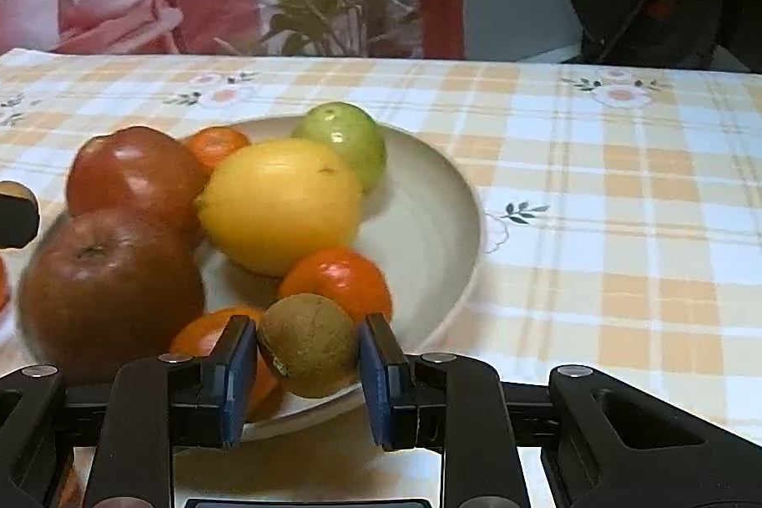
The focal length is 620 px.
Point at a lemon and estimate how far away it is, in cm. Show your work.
Location: (278, 200)
Endpoints: (210, 238), (350, 170)
Size in pixels = sqrt((350 - 210)^2 + (238 - 170)^2) = 156 px
Real size ≈ 6.0 cm
Distance from the camera = focal length * real size / size in pixels = 620 * 6.0 / 156 = 23.8 cm
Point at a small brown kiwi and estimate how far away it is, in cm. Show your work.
Location: (305, 332)
Endpoints: (288, 298), (335, 392)
Size in pixels = sqrt((335 - 288)^2 + (392 - 298)^2) = 105 px
Real size ≈ 2.4 cm
Distance from the camera = focal length * real size / size in pixels = 620 * 2.4 / 105 = 14.2 cm
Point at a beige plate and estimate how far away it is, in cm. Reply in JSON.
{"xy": [421, 231], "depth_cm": 26.4}
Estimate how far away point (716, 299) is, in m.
0.203
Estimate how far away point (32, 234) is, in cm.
20.7
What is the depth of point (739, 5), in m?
0.919
